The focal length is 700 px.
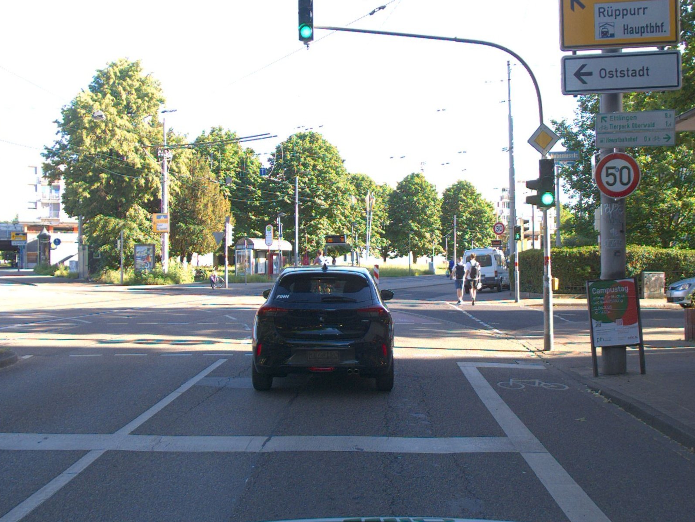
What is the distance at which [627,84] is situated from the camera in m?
9.25

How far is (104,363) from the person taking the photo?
10.4m

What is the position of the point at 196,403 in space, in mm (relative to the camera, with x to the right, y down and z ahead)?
(-1619, 1457, 7558)

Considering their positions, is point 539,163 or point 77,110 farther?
point 77,110

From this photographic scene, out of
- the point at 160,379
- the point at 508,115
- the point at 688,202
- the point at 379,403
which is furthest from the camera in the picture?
the point at 508,115

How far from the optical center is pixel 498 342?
13.7 meters

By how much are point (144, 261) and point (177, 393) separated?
135 ft

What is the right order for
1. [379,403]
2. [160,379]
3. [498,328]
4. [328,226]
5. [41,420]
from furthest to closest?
[328,226] → [498,328] → [160,379] → [379,403] → [41,420]

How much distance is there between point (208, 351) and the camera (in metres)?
11.7

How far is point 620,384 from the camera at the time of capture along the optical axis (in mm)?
8711

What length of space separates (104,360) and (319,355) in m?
4.45

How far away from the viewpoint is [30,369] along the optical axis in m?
9.88

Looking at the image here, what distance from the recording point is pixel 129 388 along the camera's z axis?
8.38 m

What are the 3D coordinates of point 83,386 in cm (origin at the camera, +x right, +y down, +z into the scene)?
(-315, 142, 845)

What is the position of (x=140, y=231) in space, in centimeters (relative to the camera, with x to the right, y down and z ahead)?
(-1521, -208, 5195)

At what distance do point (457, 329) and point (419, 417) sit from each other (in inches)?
361

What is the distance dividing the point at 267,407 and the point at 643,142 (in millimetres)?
5907

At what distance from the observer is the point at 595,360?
10.9 metres

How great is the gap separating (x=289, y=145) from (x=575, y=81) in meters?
58.3

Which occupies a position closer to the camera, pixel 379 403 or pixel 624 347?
pixel 379 403

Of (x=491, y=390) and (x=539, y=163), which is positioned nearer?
(x=491, y=390)

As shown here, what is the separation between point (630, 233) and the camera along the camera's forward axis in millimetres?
30330

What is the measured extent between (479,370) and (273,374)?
3288mm
